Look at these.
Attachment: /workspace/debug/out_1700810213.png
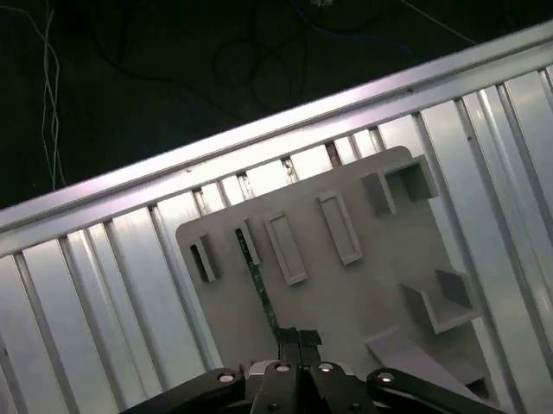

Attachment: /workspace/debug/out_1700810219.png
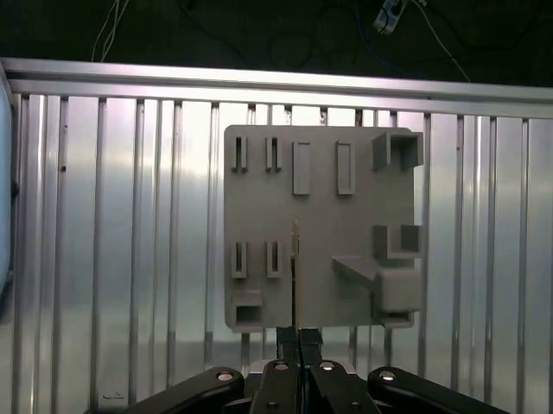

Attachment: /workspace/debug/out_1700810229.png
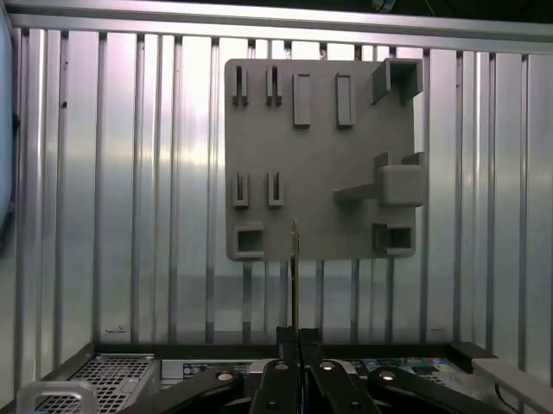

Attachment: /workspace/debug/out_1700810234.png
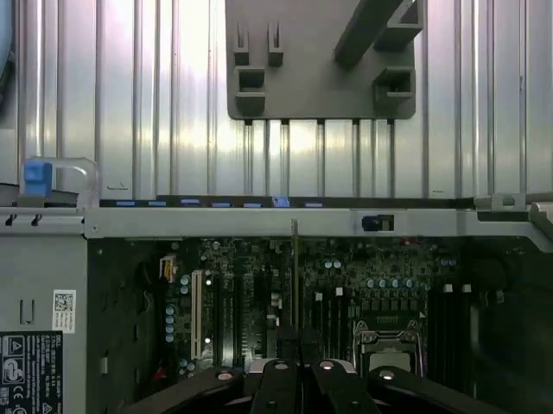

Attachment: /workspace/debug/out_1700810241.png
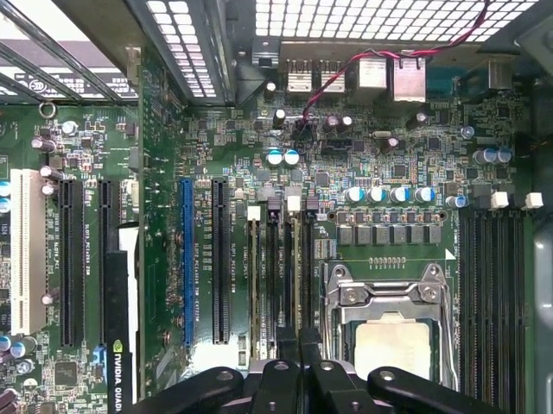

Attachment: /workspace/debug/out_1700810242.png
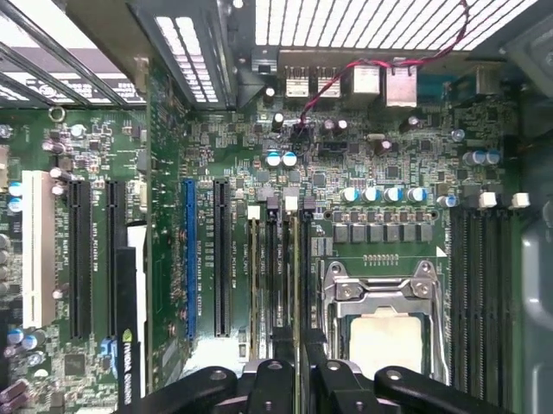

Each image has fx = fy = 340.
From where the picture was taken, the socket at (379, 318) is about 0.202 m away.
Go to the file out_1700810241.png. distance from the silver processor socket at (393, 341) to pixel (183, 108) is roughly 0.174 m
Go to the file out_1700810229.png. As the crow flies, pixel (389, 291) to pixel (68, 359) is 0.352 m.
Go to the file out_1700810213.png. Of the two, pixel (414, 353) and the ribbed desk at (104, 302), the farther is the ribbed desk at (104, 302).
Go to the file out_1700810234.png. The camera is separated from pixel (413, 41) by 0.379 m.
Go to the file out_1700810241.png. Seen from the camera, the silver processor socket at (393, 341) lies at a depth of 0.192 m.
